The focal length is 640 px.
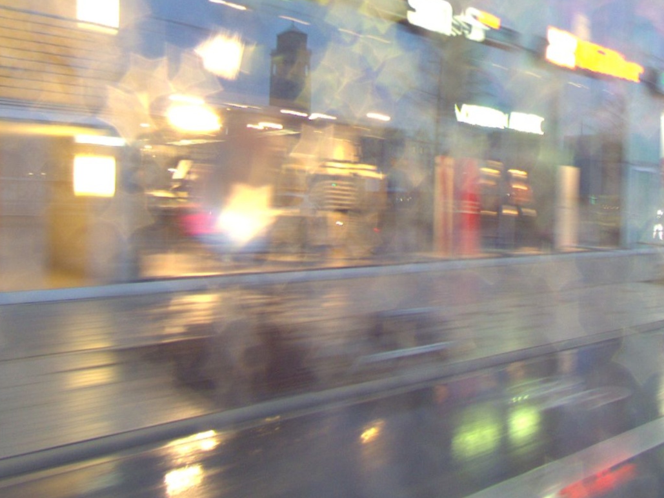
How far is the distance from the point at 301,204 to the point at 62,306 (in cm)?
1519

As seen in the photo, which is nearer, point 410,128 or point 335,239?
point 410,128

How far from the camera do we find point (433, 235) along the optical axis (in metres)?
18.1

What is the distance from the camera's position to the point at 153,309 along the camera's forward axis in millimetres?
8045

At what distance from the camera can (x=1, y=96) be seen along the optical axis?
7632 millimetres

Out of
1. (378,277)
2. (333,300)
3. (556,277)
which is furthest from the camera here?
(556,277)

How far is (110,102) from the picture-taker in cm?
843

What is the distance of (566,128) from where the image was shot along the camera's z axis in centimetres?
1468

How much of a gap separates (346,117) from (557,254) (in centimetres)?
2348

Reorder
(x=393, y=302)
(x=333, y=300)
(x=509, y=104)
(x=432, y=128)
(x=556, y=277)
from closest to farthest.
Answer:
(x=393, y=302), (x=333, y=300), (x=556, y=277), (x=509, y=104), (x=432, y=128)

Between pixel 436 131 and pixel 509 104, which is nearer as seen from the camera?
pixel 509 104

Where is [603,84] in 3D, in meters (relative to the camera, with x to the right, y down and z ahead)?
(6.72, -3.93, 15.50)

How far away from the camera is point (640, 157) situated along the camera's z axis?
16.8m

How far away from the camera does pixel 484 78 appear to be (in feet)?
58.3

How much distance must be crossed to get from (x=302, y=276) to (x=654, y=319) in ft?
16.9

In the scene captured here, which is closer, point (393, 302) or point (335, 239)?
point (393, 302)

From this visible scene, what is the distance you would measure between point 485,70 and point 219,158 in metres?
34.0

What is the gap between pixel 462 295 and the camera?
962cm

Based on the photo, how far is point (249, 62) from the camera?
949 centimetres

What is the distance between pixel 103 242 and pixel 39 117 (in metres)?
1.71

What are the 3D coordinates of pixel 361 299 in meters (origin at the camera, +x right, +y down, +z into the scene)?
(0.42, 0.67, 8.97)

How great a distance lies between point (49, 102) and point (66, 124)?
1.06ft

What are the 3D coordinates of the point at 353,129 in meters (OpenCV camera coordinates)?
(1.27, -6.60, 36.39)
